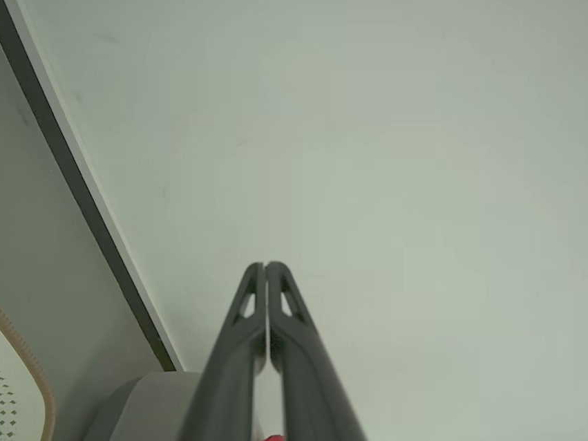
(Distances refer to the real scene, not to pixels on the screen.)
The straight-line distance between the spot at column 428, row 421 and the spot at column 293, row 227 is 82.8 cm.
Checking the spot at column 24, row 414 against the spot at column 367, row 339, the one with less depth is the spot at column 24, row 414.
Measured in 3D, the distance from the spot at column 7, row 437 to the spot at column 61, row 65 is 58.5 cm.
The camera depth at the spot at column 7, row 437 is 36.2 cm.
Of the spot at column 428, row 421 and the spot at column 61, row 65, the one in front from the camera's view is the spot at column 61, row 65.
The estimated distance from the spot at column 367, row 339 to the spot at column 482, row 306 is 27.9 cm.
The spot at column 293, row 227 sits 71.8 cm from the camera.
